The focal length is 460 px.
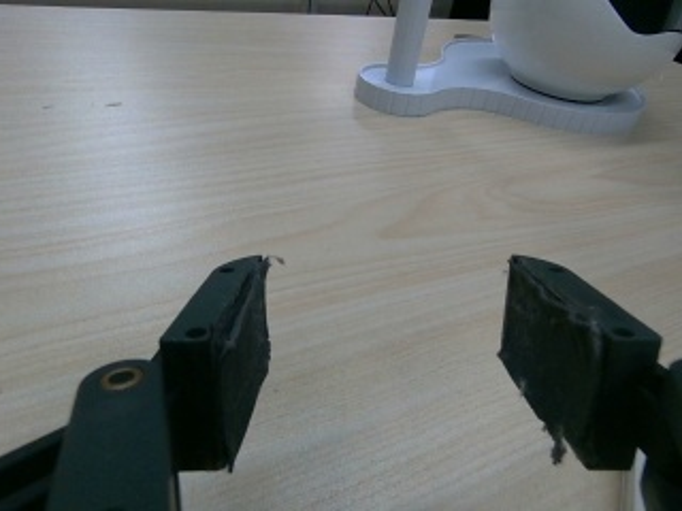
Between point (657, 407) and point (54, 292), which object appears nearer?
point (657, 407)

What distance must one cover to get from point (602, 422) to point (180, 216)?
0.17m

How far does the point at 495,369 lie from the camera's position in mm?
156

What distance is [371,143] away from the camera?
27.1cm

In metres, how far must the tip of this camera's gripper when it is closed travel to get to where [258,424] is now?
0.06

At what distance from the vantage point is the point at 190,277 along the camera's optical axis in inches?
6.70

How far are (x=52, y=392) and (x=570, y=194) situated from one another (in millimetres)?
255

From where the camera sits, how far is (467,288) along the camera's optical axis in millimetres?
185

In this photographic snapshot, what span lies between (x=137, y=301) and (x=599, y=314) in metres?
0.14

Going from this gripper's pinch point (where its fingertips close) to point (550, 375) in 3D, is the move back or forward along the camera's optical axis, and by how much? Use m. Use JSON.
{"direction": "back", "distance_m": 0.031}

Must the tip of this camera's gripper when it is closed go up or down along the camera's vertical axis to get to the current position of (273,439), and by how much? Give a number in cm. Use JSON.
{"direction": "down", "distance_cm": 4.3}

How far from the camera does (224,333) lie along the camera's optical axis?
0.244ft

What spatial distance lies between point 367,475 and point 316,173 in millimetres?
153

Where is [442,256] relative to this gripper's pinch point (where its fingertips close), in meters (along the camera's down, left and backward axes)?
(-0.007, -0.032, -0.085)

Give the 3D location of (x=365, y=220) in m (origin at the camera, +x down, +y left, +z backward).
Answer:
(-0.016, -0.011, -0.211)

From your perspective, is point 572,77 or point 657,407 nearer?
point 657,407

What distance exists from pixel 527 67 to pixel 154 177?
264mm

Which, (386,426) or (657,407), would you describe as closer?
(657,407)

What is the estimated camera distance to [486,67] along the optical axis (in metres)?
0.37

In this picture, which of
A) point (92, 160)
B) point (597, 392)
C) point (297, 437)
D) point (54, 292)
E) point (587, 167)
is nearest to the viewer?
point (597, 392)

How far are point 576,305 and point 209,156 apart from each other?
7.85 inches

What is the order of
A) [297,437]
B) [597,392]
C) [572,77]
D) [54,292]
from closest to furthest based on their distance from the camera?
[597,392], [297,437], [54,292], [572,77]

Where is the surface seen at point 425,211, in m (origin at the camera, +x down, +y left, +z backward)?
(-0.021, -0.041, -0.224)

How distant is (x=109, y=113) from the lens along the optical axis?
257 mm

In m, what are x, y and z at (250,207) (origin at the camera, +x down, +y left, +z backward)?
(-0.021, 0.040, -0.207)

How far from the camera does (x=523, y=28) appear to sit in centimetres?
30.9

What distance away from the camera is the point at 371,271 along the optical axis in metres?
0.19
